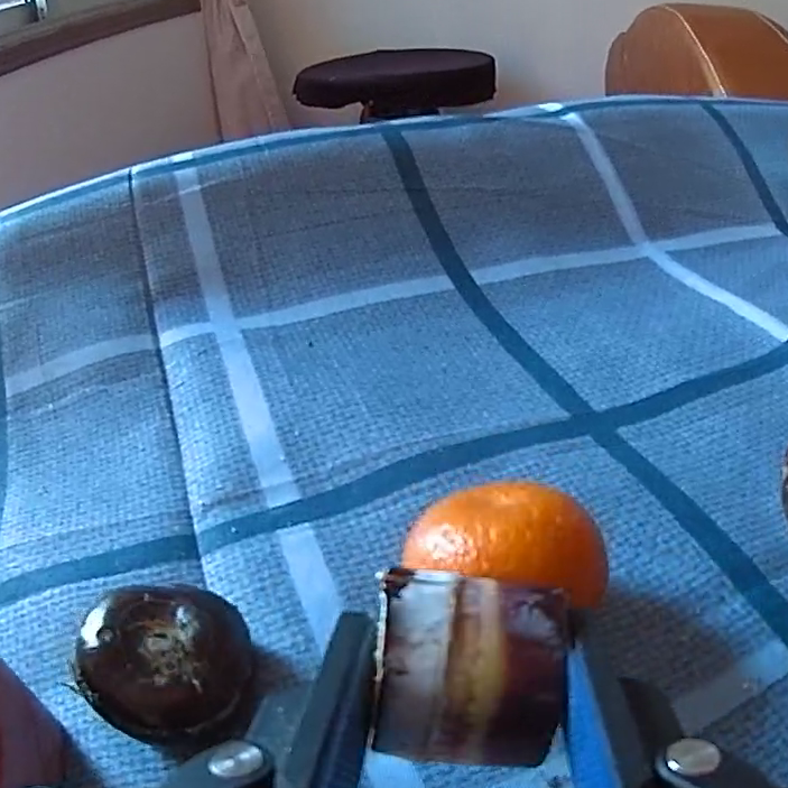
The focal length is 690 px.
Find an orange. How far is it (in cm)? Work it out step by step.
Location: (508, 535)
Endpoints: (421, 512), (607, 558)
Size in pixels = √((607 − 421)² + (558 − 512)²) = 192 px
Real size ≈ 4.5 cm
Distance from the camera = focal length × real size / size in pixels = 690 × 4.5 / 192 = 16.2 cm
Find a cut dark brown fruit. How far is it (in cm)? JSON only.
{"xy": [469, 665], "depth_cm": 10.3}
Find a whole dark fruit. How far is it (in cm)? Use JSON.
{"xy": [163, 659], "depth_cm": 13.4}
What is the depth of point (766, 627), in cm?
16.1
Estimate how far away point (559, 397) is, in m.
0.241
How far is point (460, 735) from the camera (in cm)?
10.2
